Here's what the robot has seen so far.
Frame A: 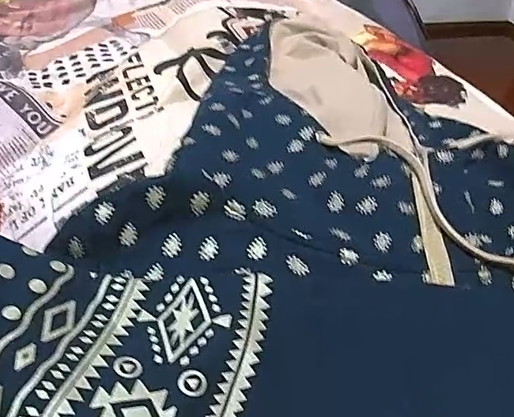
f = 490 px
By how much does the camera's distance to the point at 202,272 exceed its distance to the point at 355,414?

5.4 cm

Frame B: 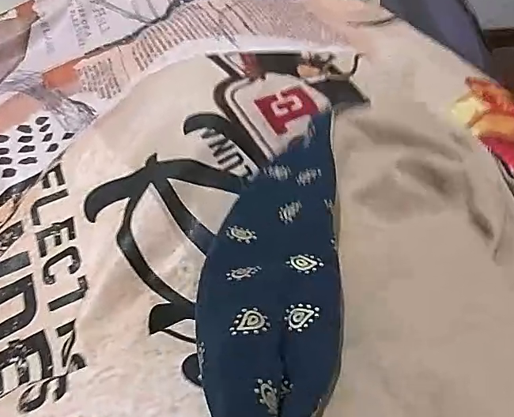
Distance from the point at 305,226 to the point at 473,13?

126.5 cm

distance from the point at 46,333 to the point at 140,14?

26.8 cm

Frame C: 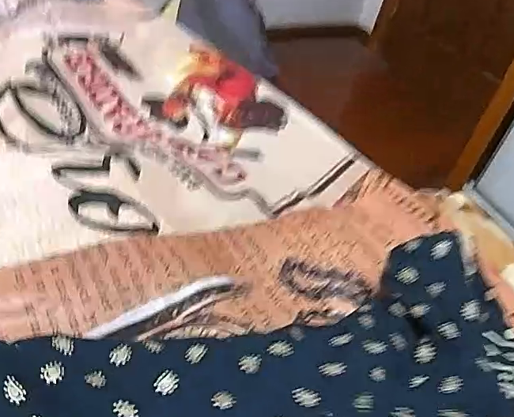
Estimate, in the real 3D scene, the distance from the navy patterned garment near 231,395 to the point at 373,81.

182.9 cm

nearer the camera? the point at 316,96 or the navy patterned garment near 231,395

the navy patterned garment near 231,395

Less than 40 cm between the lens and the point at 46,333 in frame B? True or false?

true

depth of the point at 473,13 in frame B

115.0 cm

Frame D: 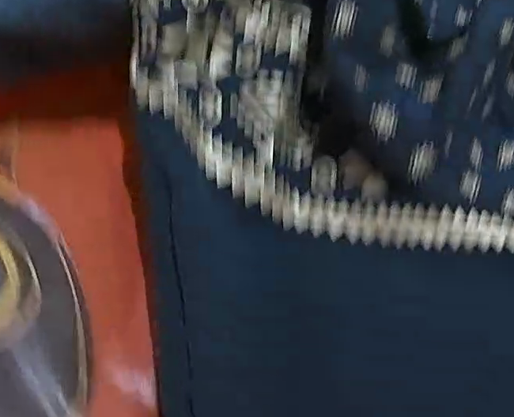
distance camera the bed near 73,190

19.9 cm

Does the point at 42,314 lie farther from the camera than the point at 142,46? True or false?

false

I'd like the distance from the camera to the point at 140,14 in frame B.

35.7 cm

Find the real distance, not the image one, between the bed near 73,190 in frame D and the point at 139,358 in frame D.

8.1 cm

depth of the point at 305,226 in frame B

16.0 cm

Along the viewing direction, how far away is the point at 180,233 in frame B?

20.3 cm

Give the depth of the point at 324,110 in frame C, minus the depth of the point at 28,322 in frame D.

143.9 cm

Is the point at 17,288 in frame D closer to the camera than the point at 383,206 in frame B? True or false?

true

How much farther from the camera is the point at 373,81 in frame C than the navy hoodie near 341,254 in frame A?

161.4 cm

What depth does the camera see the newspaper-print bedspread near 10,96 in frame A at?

46.7 cm

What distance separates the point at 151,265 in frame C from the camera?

28.8 cm

